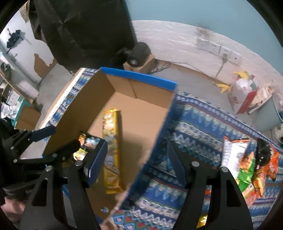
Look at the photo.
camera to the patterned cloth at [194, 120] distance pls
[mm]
250
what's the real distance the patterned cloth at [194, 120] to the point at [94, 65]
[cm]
65.9
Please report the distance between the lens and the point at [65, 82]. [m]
1.207
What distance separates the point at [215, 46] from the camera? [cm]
47.1
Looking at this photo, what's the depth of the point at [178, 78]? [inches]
31.4
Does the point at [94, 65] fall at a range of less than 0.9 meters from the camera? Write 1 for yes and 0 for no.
1
